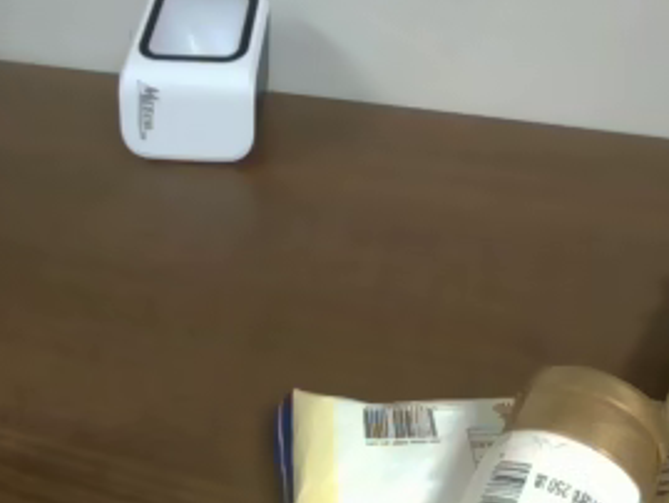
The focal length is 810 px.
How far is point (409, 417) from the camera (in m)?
0.288
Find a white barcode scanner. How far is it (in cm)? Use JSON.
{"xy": [195, 58], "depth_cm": 53.8}
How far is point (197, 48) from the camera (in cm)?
55.0
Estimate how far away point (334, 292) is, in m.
0.425
